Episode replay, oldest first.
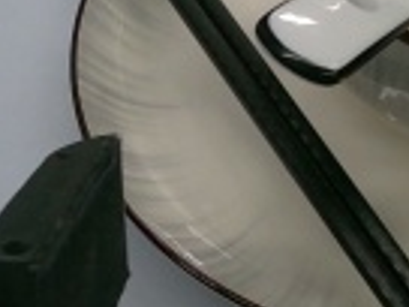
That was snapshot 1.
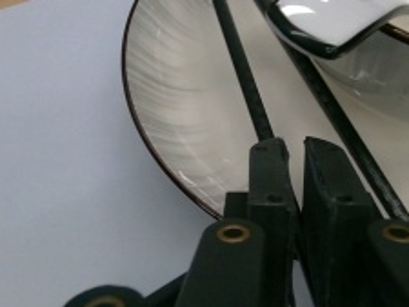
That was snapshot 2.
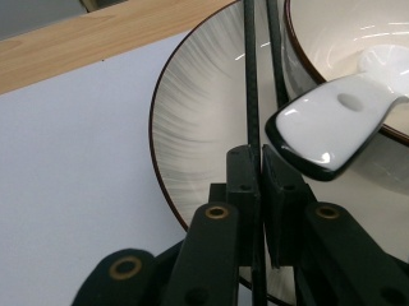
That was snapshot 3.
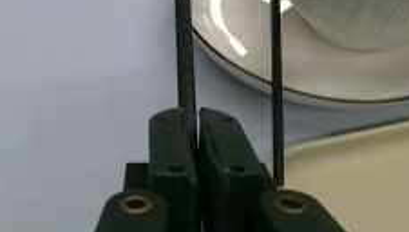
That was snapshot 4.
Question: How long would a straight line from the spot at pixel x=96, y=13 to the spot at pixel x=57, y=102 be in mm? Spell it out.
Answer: eighty-one millimetres

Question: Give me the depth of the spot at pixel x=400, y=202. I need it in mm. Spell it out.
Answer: two hundred four millimetres

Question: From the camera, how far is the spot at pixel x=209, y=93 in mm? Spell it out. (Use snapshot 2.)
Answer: one hundred sixty-three millimetres

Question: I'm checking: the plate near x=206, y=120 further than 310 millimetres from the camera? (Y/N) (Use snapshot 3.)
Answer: N

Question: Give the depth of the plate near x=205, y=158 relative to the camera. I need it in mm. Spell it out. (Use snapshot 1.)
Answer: one hundred eighty-seven millimetres

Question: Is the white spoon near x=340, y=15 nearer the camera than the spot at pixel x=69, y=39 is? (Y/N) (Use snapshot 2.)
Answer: Y

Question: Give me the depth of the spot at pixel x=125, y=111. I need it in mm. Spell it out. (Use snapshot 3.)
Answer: one hundred seventy-seven millimetres

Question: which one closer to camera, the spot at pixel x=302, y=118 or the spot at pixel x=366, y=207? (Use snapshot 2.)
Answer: the spot at pixel x=366, y=207

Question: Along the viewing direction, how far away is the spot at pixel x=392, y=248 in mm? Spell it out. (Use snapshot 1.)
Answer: one hundred thirty-nine millimetres

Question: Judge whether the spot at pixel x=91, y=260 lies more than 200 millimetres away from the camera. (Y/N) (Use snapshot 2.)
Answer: N

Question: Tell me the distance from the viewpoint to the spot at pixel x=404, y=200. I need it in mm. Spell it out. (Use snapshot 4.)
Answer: two hundred four millimetres

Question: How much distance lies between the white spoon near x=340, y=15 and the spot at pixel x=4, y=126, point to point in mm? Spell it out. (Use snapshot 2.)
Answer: one hundred fifty-three millimetres

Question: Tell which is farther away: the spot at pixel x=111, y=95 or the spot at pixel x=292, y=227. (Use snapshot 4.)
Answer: the spot at pixel x=111, y=95

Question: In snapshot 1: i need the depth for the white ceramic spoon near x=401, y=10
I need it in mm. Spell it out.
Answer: one hundred thirteen millimetres

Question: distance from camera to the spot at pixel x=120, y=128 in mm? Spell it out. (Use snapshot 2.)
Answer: one hundred seventy millimetres

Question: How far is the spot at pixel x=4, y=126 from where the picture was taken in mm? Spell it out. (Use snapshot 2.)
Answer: one hundred seventy-eight millimetres

